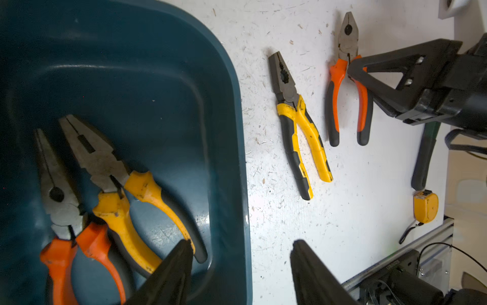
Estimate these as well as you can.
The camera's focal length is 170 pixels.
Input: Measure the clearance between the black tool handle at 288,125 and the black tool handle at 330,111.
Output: Roughly 2.4 inches.
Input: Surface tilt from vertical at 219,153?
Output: Roughly 6 deg.
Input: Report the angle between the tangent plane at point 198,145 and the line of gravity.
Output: Roughly 88 deg.
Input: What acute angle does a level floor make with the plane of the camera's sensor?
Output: Roughly 24 deg.
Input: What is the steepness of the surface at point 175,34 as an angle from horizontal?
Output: Roughly 85 deg.
